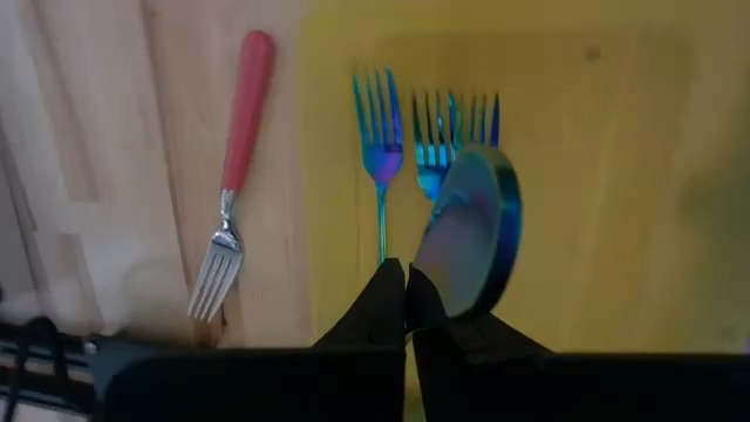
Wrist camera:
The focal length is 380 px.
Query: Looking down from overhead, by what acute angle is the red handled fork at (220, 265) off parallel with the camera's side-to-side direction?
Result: approx. 70 degrees
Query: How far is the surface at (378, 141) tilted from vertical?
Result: approx. 80 degrees
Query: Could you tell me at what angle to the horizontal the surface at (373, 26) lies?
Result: approx. 1 degree
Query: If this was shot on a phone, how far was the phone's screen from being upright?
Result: approx. 69 degrees
